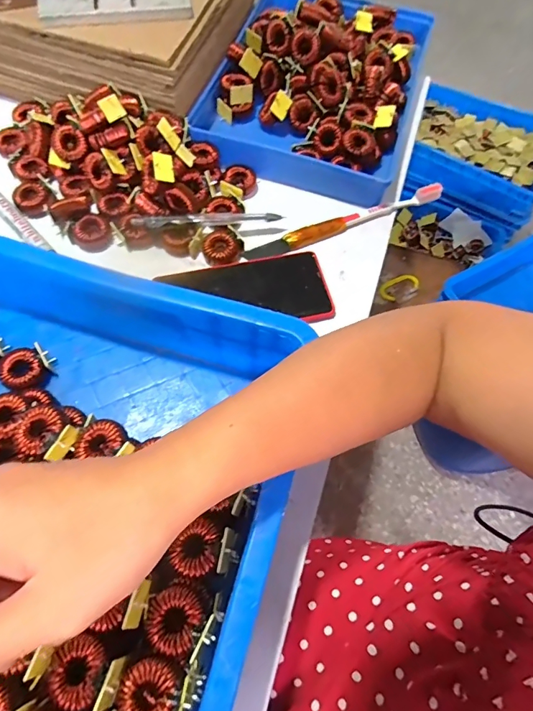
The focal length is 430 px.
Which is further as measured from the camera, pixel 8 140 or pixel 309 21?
pixel 309 21

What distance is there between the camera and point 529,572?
0.248 metres

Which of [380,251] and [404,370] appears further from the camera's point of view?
[380,251]

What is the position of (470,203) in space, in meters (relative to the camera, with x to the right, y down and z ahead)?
(0.540, -0.403, 1.130)

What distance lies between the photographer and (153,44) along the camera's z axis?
413mm

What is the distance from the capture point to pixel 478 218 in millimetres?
1128

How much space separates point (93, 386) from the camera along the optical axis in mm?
366

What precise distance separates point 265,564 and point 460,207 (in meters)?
1.140

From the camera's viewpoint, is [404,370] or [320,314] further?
[320,314]

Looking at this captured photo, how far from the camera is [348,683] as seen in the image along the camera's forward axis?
35.7cm

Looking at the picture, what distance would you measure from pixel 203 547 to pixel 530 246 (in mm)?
893

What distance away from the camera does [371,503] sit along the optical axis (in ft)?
3.305

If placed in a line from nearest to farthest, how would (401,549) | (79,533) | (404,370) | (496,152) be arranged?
(79,533) < (404,370) < (401,549) < (496,152)

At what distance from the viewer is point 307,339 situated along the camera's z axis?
29.9 centimetres

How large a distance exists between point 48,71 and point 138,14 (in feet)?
0.376

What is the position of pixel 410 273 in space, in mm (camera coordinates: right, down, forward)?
(299, -169, 884)

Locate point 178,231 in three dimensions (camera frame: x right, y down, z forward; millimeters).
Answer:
(-88, -123, 424)

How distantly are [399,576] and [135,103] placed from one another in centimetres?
54.6

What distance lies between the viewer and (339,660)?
383 mm

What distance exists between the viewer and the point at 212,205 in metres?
0.445

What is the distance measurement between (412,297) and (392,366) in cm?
68.4

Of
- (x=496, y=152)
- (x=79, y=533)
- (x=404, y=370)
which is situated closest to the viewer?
(x=79, y=533)

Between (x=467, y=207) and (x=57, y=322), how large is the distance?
1111mm
